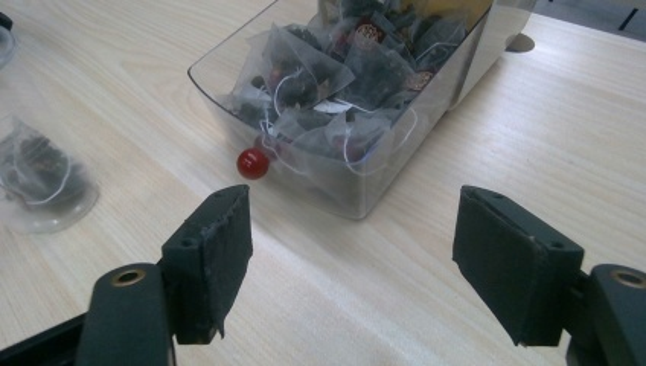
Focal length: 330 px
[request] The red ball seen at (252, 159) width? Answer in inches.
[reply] 0.6 in
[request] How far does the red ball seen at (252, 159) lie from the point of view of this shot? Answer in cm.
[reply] 17.6 cm
